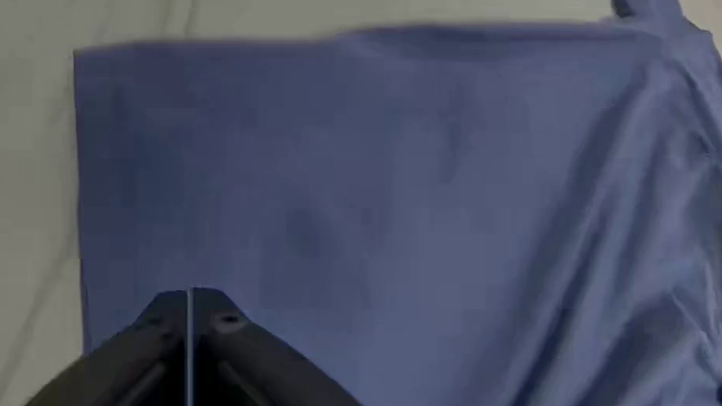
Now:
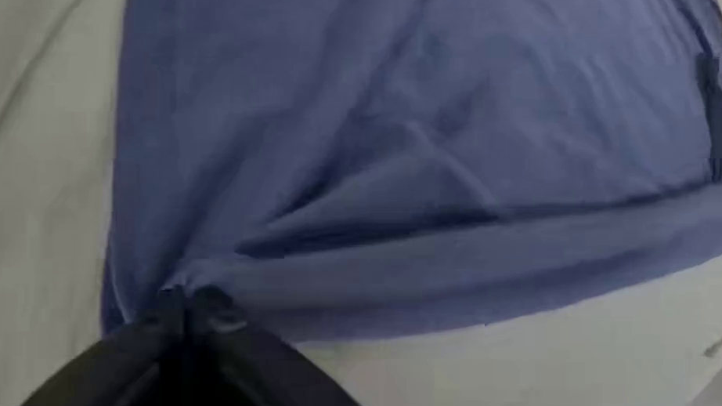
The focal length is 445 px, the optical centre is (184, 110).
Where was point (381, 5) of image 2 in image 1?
hidden
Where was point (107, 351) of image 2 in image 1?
on the gripper
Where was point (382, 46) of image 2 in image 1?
out of view
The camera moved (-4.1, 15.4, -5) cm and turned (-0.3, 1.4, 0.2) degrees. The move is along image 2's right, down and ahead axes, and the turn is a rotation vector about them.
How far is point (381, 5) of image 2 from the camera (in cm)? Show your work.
Match in image 1: hidden, so can't triangulate
Depth by eye ≈ 19.3 cm
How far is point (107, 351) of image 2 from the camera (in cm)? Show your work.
Match in image 1: it moves with the camera, so can't triangulate
Depth by eye ≈ 8.0 cm
